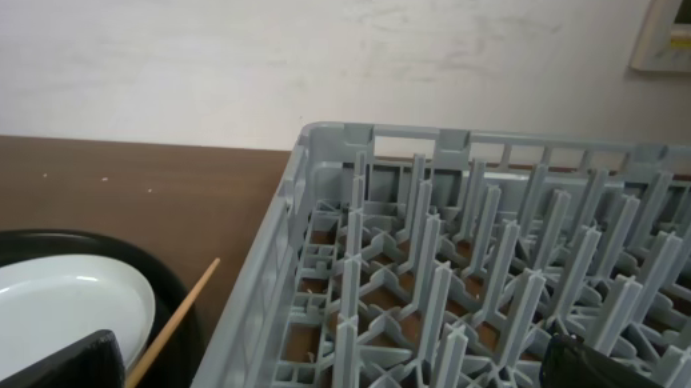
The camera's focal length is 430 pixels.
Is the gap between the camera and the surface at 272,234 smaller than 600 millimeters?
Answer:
yes
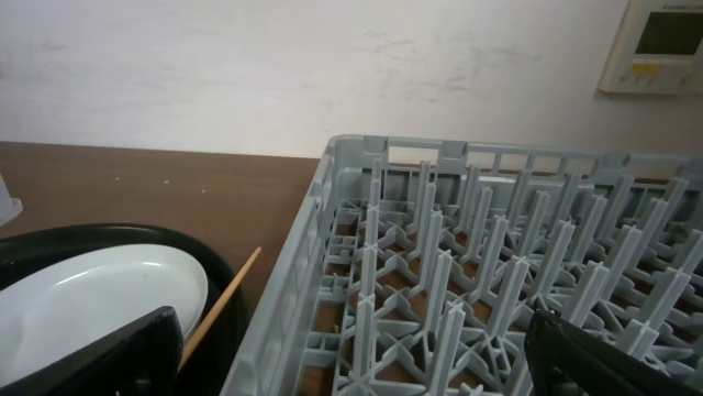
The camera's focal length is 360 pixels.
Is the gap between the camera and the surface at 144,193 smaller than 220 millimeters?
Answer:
no
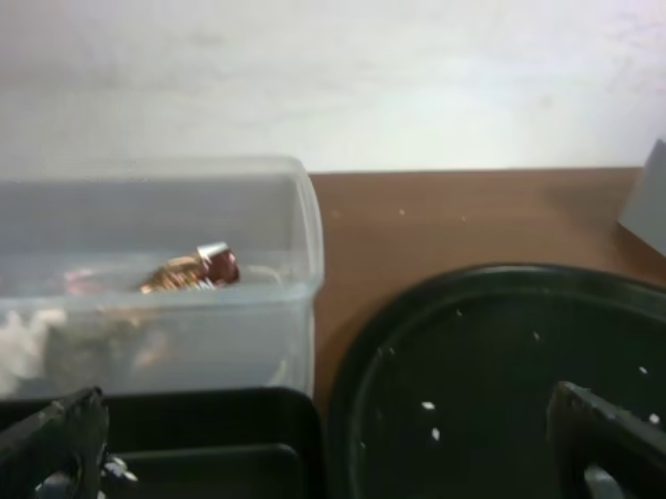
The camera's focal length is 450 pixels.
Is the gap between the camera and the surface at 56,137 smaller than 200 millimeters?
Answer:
no
